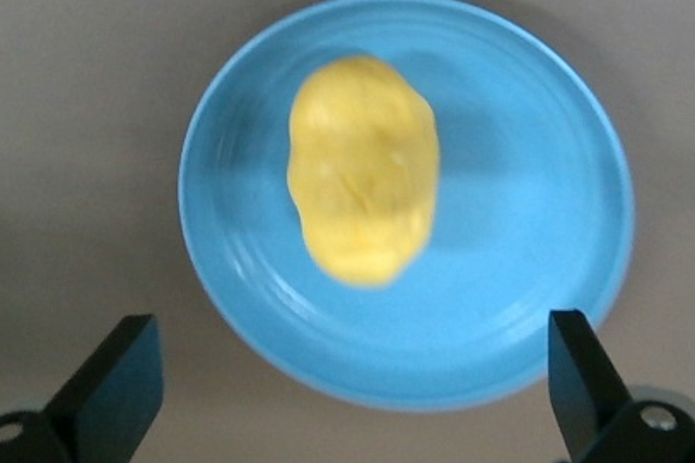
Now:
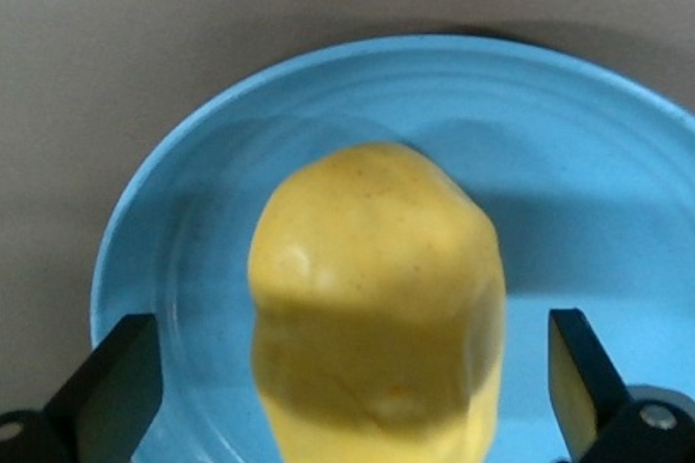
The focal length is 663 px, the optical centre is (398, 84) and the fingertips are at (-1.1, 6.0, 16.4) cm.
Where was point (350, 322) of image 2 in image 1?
[351, 146]
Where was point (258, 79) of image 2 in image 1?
[293, 18]
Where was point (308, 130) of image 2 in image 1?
[322, 54]
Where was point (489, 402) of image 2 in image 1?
[426, 210]
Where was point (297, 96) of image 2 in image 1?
[316, 31]
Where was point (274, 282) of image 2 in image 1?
[308, 126]
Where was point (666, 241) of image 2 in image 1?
[537, 132]
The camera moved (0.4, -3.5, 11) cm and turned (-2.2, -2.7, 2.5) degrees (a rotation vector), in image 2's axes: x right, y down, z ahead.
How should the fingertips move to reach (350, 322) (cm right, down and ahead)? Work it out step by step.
Match in image 1: (351, 146)
Lens distortion: small
With the camera's turn undone = (351, 146) rotated by (2.2, 2.7, -2.5) degrees = (385, 122)
Shift in y = 122 − 322 = -200 px
Pixels from centre = 122 − 84 = 38 px
Depth = (focal length × move down − pixels from centre × move ahead) / shift = (663 × (-3.5) − 38 × 11) / (-200) = (-2320.5 − 418) / (-200) = -2738.5 / (-200) = 13.7 cm
Right of the camera = (x − centre x) × depth / focal length = (350 − 398) × 13.7 / 663 = -1.0 cm
Down from the camera = (y − centre y) × depth / focal length = (322 − 84) × 13.7 / 663 = 4.9 cm
From the fingertips = (right, down, depth) − fingertips = (-1.0, 4.9, 13.7) − (-1.1, 6.0, 16.4) = (0.1, -1.1, -2.7) cm
Would the fingertips close on that exact spot? maybe
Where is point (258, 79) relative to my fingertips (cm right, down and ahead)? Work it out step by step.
Match in image 1: (293, 18)
Lens distortion: small
With the camera's turn undone = (293, 18) rotated by (2.2, 2.7, -2.5) degrees = (321, -3)
Shift in y = -3 − 79 = -82 px
Pixels from centre = -3 − 84 = -87 px
Depth = (focal length × move down − pixels from centre × move ahead) / shift = (663 × (-3.5) − (-87) × 11) / (-82) = (-2320.5 − (-957)) / (-82) = -1363.5 / (-82) = 16.6 cm
Right of the camera = (x − centre x) × depth / focal length = (258 − 398) × 16.6 / 663 = -3.5 cm
Down from the camera = (y − centre y) × depth / focal length = (79 − 84) × 16.6 / 663 = -0.1 cm
From the fingertips = (right, down, depth) − fingertips = (-3.5, -0.1, 16.6) − (-1.1, 6.0, 16.4) = (-2.4, -6.1, 0.2) cm
Would the fingertips close on that exact spot? no
